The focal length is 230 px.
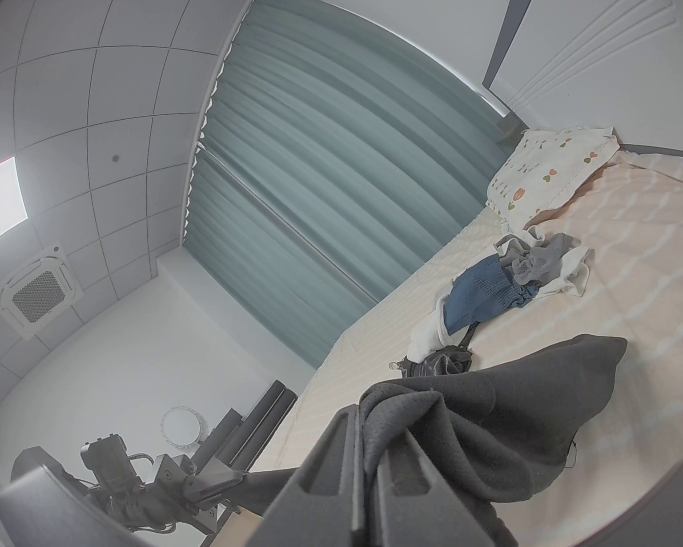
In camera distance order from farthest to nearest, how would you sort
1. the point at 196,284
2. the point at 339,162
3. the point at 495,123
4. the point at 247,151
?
the point at 196,284, the point at 247,151, the point at 339,162, the point at 495,123

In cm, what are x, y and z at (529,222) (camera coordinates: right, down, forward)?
(50.6, -14.6, 50.3)

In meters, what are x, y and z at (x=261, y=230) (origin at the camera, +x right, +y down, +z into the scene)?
(-0.830, -0.442, 2.316)

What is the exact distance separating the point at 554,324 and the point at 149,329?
3.76 meters

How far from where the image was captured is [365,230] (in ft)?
6.04

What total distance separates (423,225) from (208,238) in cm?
261.5

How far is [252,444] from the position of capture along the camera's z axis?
209.5 cm

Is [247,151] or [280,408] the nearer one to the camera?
[247,151]

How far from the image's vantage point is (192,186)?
2493 millimetres

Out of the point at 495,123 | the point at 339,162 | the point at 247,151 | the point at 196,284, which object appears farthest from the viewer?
the point at 196,284

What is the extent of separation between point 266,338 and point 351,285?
5.285ft

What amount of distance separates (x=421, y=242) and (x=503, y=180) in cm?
89.6

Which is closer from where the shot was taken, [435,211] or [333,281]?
[435,211]

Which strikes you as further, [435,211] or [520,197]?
[435,211]

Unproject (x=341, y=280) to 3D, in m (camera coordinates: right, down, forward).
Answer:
(0.001, 0.062, 2.164)

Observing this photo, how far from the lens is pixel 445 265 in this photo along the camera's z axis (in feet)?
3.35

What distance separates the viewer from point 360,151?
1.56 meters

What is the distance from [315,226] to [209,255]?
181.6 centimetres

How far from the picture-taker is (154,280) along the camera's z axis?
9.671 ft

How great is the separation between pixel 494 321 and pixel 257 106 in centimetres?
226.7

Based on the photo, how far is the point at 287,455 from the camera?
83.6 centimetres

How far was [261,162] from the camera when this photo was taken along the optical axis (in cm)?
194.3

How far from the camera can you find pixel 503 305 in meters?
0.43
